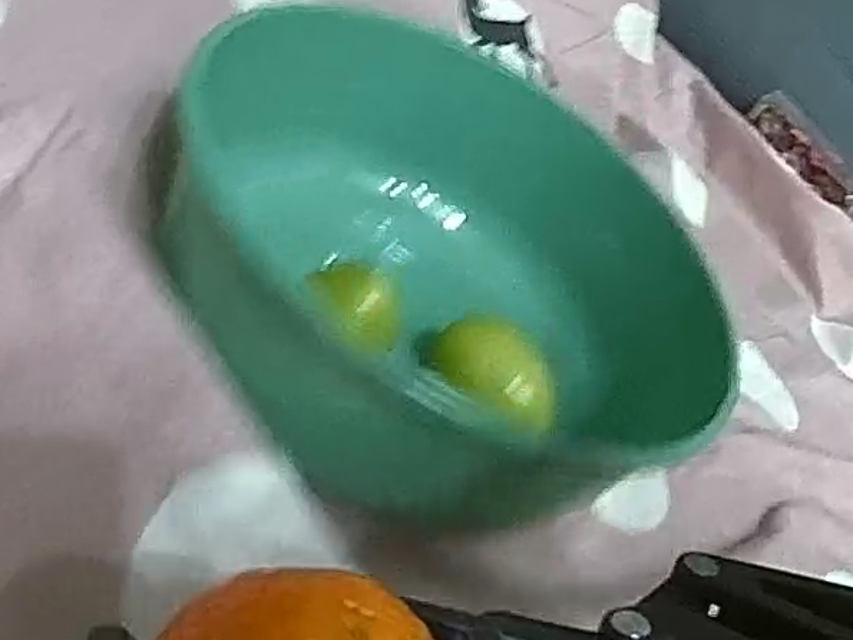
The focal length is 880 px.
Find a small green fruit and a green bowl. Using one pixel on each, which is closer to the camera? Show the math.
Small green fruit: at (483, 358), depth ≈ 29.4 cm
Green bowl: at (331, 131), depth ≈ 33.8 cm
Comparison: 29.4 < 33.8
Closer: small green fruit
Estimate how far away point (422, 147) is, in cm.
35.5
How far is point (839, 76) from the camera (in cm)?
63.5
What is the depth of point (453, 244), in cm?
36.6
